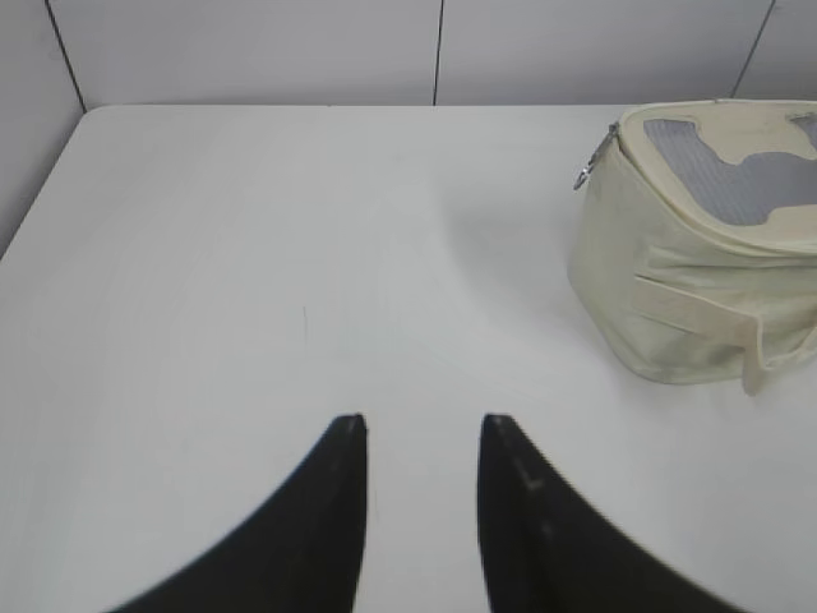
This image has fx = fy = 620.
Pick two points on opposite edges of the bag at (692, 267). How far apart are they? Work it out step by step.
Actual size: about 18.3 cm
Opposite edges: (692, 102), (692, 383)
Size in pixels = 383 - 102 = 281 px
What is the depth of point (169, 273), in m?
0.46
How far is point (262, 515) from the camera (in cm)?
8.2
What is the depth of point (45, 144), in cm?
57.0
